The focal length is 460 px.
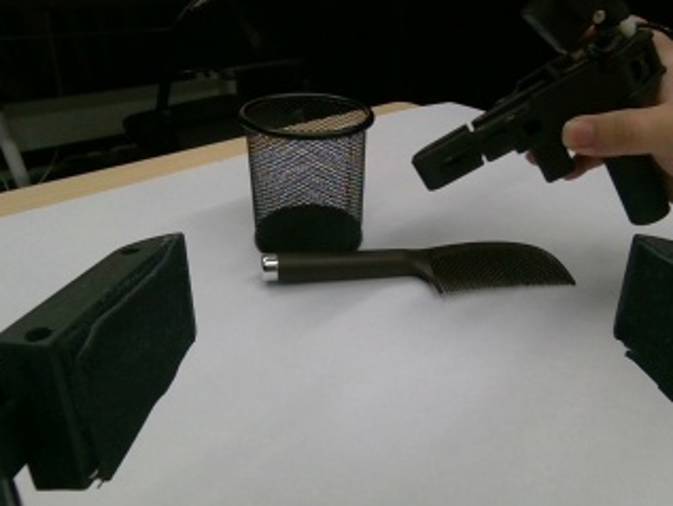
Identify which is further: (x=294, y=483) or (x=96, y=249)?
(x=96, y=249)

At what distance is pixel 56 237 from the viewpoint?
0.364m

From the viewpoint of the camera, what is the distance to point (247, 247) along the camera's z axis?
0.354 metres

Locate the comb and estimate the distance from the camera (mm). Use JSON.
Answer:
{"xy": [425, 266], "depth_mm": 317}

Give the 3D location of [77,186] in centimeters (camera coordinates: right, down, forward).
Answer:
(-25.7, -6.7, 48.0)

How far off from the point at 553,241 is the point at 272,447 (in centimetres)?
27.5

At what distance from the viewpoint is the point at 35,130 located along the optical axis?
1.497m

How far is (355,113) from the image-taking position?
1.091 ft

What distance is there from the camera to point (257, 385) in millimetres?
244

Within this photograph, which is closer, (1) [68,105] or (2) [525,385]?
(2) [525,385]

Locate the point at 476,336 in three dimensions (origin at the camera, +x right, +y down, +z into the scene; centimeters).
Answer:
(8.5, 5.1, 27.4)

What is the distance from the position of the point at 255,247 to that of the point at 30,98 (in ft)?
5.942

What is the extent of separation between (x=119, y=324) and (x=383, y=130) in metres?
0.541

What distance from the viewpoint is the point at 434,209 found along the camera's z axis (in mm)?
409

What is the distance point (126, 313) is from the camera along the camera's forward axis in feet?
0.241

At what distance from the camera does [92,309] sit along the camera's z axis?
6.8 cm
